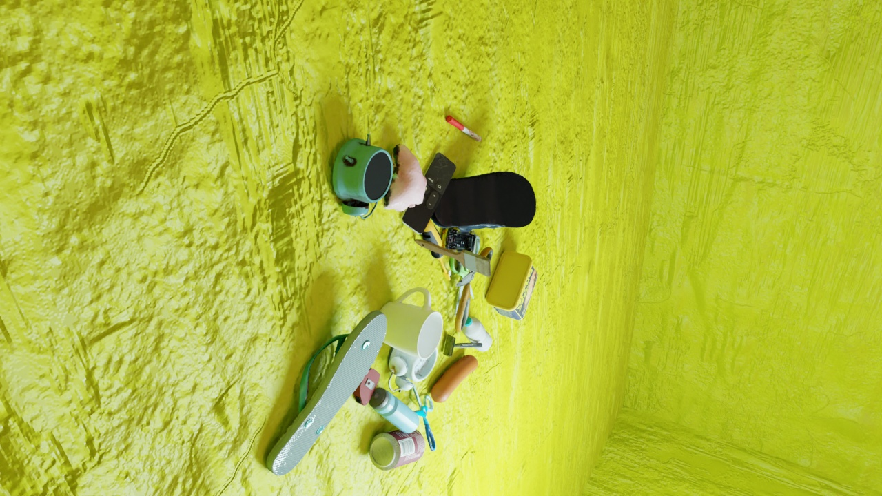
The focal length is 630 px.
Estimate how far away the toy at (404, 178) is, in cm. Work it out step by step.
Edges: (404, 144), (394, 210)
Actual size across the view ≈ 10.3 cm
Apparent size = √((404 - 394)² + (210 - 144)²) = 67 px
Depth = focal length × actual size / apparent size = 630 × 10.3 / 67 = 96.9 cm
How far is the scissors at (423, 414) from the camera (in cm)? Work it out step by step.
Edges: (415, 385), (434, 450)
Actual size across the view ≈ 13.1 cm
Apparent size = √((434 - 415)² + (450 - 385)²) = 68 px
Depth = focal length × actual size / apparent size = 630 × 13.1 / 68 = 121.4 cm
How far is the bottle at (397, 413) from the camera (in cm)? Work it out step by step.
Edges: (373, 393), (417, 428)
Actual size across the view ≈ 9.8 cm
Apparent size = √((417 - 373)² + (428 - 393)²) = 56 px
Depth = focal length × actual size / apparent size = 630 × 9.8 / 56 = 110.2 cm
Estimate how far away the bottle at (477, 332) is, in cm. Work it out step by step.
Edges: (466, 319), (490, 347)
Actual size across the view ≈ 8.0 cm
Apparent size = √((490 - 466)² + (347 - 319)²) = 37 px
Depth = focal length × actual size / apparent size = 630 × 8.0 / 37 = 136.2 cm
